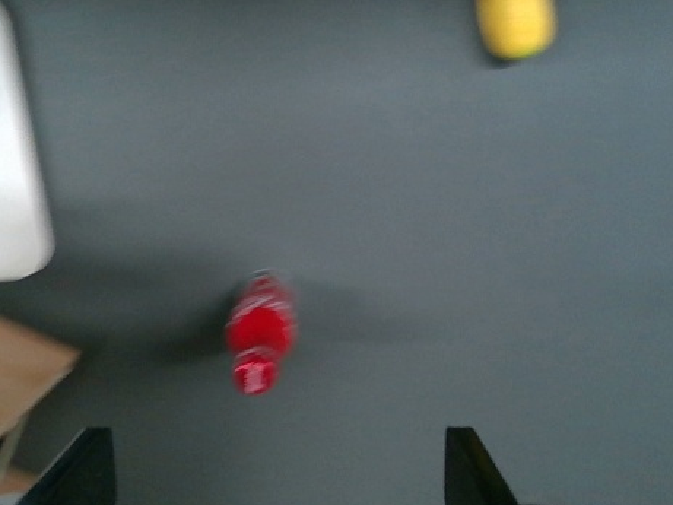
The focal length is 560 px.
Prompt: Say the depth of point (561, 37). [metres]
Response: I'd estimate 0.539 m.

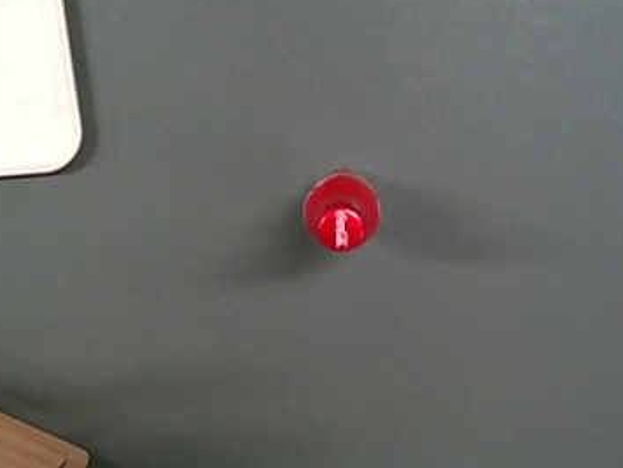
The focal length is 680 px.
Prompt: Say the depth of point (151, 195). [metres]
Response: I'd estimate 0.585 m.

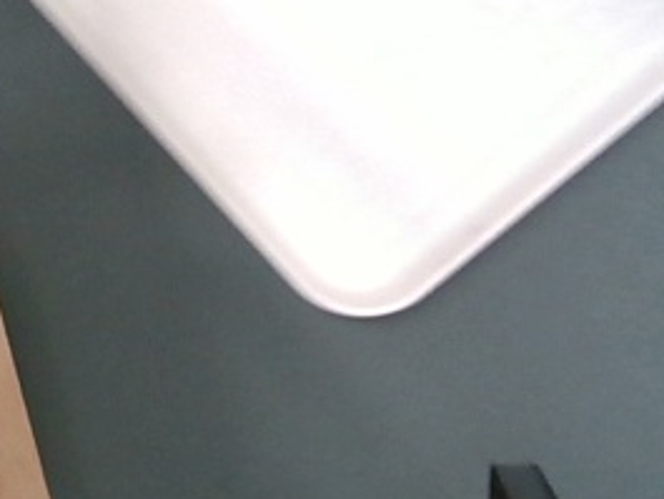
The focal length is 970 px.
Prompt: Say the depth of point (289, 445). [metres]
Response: I'd estimate 0.417 m.

